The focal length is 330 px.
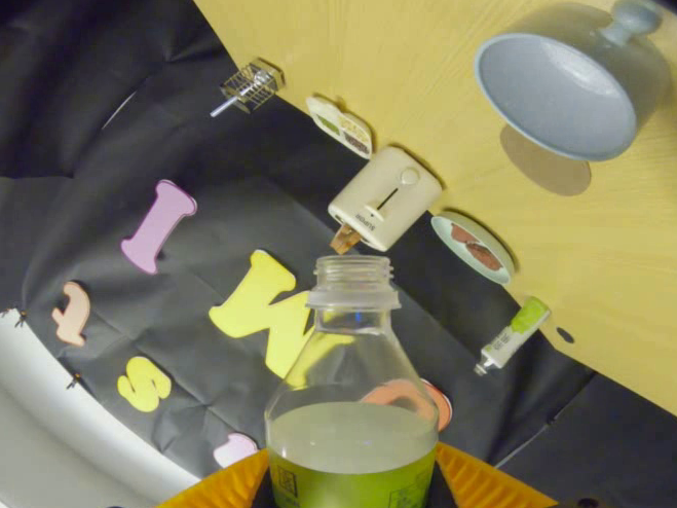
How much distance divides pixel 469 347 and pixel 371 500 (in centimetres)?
90.4

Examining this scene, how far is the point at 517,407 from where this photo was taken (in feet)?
2.774

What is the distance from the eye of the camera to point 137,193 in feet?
2.871

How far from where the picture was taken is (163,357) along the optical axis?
91.6cm

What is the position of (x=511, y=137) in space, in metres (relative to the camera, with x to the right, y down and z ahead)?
(0.194, -0.165, 0.325)

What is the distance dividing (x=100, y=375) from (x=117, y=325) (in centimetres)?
30.1

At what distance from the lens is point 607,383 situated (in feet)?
2.259

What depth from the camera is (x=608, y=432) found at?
1.849 feet

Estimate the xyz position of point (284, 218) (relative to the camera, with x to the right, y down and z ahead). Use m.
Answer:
(-0.143, -0.110, 0.869)

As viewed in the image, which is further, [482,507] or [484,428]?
[484,428]

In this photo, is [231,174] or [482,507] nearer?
[482,507]

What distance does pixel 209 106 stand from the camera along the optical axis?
82.9 cm

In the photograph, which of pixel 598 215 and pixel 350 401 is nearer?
pixel 350 401

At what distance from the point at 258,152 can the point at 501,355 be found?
0.826 meters

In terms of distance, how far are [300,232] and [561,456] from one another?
108.3 centimetres

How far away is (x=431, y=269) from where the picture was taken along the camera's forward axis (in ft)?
2.813

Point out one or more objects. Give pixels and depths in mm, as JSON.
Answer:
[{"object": "uncapped bottle", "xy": [351, 445], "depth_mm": 82}]

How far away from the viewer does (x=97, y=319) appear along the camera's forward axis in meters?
0.929
